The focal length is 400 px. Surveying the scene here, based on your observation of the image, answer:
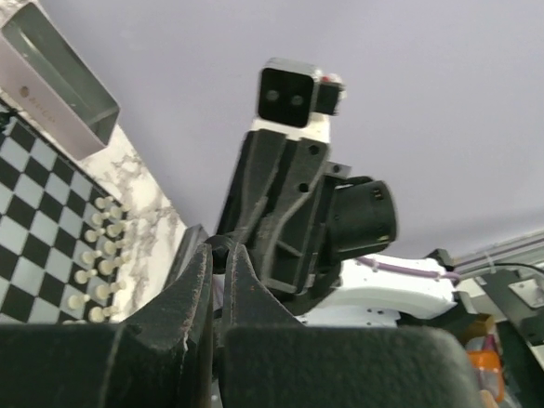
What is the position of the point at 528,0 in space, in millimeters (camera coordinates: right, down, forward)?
(381, -304, 623)

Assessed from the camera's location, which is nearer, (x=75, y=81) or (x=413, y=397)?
(x=413, y=397)

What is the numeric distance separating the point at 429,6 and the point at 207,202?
515mm

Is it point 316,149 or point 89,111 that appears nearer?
point 316,149

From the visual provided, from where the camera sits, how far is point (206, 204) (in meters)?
0.825

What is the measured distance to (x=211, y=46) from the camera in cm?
66.7

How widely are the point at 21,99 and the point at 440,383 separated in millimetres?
577

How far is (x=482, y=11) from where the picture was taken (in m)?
0.633

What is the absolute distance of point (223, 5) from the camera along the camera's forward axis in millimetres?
634

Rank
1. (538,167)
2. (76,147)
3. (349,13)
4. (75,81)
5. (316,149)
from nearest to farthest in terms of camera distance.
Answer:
(316,149), (76,147), (75,81), (349,13), (538,167)

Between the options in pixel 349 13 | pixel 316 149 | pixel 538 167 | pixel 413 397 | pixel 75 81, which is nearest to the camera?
pixel 413 397

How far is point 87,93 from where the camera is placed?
60.5cm

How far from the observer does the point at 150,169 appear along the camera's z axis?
78.5 cm

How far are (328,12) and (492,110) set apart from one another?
0.329 meters

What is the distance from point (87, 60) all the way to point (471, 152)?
0.707 metres

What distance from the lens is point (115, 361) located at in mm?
32

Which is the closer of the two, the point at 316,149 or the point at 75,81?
the point at 316,149

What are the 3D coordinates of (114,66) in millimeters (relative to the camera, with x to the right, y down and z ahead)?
(-276, -242, 685)

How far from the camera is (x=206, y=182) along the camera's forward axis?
798mm

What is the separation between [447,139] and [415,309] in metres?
0.381

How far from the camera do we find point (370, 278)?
44.1cm

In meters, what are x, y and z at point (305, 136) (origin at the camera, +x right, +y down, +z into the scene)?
(0.024, -0.049, 0.296)

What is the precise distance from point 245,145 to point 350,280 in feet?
0.694
